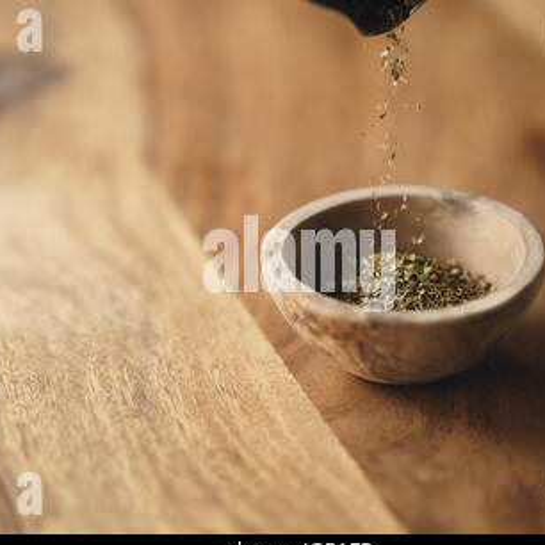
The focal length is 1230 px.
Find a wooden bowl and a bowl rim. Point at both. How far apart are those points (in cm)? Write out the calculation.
Wooden bowl: pixel (422, 328), depth ≈ 35.2 cm
Bowl rim: pixel (399, 317), depth ≈ 35.3 cm
Gap in the image plane ≈ 0.7 cm
Depth gap = 35.3 − 35.2 = 0.1 cm
Distance = √(gap in the image plane² + depth gap²) = √(0.7² + 0.1²) = 0.7 cm
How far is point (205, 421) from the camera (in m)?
0.381
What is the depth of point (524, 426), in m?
0.376
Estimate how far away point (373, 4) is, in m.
0.368
